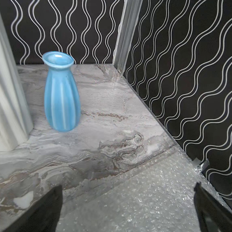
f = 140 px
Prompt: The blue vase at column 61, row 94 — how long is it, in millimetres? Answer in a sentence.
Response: I make the blue vase at column 61, row 94 about 126mm.

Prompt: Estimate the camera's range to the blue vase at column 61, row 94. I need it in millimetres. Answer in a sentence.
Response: I'd estimate 200mm.

